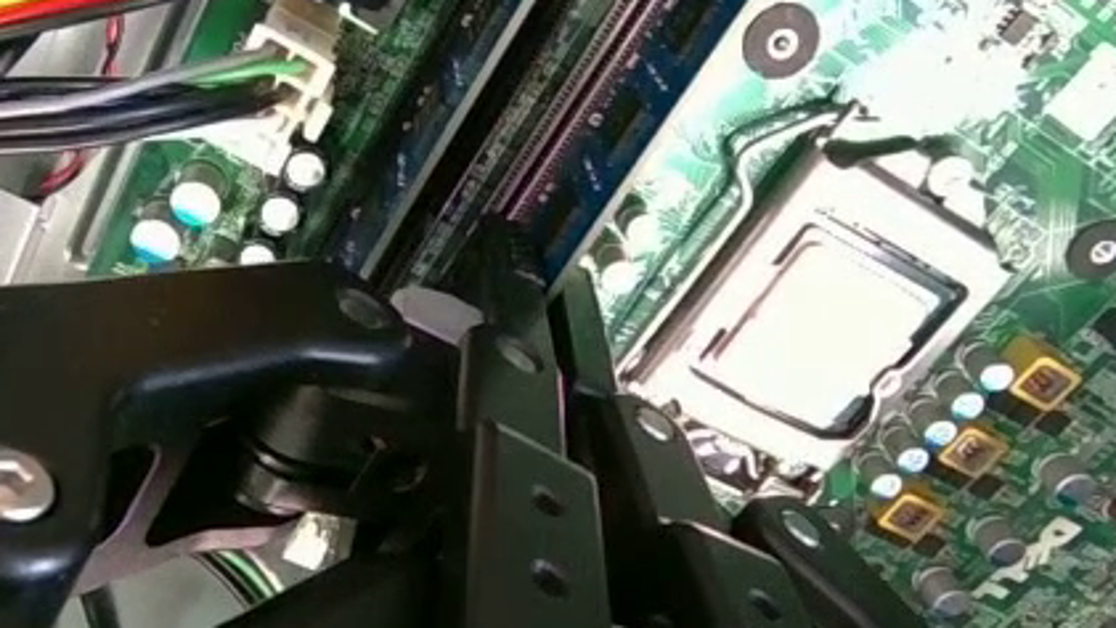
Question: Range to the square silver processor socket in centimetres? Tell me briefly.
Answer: The camera is 18.4 cm from the square silver processor socket.

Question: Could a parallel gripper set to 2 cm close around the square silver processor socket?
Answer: No

